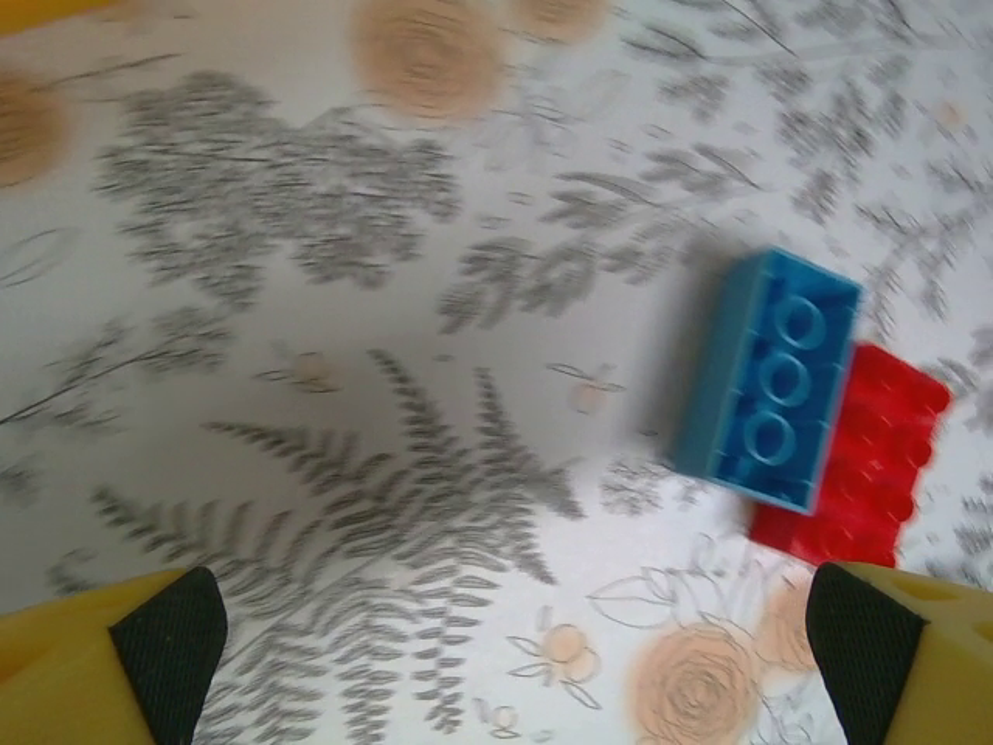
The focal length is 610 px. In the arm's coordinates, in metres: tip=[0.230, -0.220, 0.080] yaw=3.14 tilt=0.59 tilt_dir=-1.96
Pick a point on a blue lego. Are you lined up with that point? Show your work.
Blue lego: pixel (771, 381)
Going straight down, the gripper lands at: (450, 527)
Offset right in the image ≈ 0.084 m
Offset up in the image ≈ 0.036 m
Image right, in the arm's axes = (cos(yaw), sin(yaw)) = (cos(3.14), sin(3.14)) = (-1.000, 0.002)
Image up, in the arm's axes = (-sin(yaw), cos(yaw)) = (-0.002, -1.000)
Move = offset right × image right + offset up × image up = 0.084 × (-1.000, 0.002) + 0.036 × (-0.002, -1.000) = (-0.084, -0.036) m
Target = tip + move = (0.230, -0.220) + (-0.084, -0.036) = (0.146, -0.256) m
Distance to move = √((-0.084)² + (-0.036)²) = 0.091 m
Lined up (within 0.02 m)? 0.091 ≥ 0.02, so no
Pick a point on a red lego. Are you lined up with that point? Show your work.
Red lego: pixel (861, 458)
Going straight down, the gripper lands at: (450, 527)
Offset right in the image ≈ 0.110 m
Offset up in the image ≈ 0.015 m
Image right, in the arm's axes = (cos(yaw), sin(yaw)) = (cos(3.14), sin(3.14)) = (-1.000, 0.002)
Image up, in the arm's axes = (-sin(yaw), cos(yaw)) = (-0.002, -1.000)
Move = offset right × image right + offset up × image up = 0.110 × (-1.000, 0.002) + 0.015 × (-0.002, -1.000) = (-0.110, -0.015) m
Target = tip + move = (0.230, -0.220) + (-0.110, -0.015) = (0.120, -0.235) m
Distance to move = √((-0.110)² + (-0.015)²) = 0.111 m
Lined up (within 0.02 m)? 0.111 ≥ 0.02, so no
